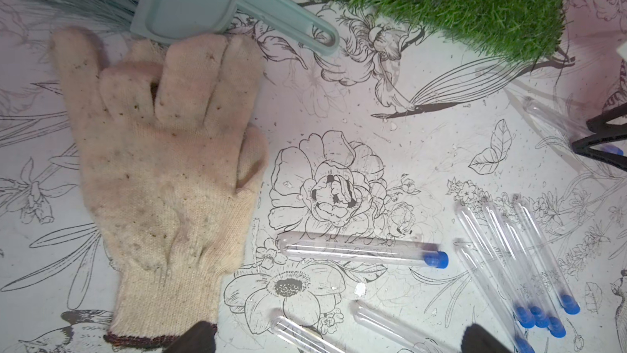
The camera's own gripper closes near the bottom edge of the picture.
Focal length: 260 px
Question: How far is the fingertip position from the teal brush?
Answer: Roughly 218 millimetres.

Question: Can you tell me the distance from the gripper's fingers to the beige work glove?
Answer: Roughly 158 millimetres.

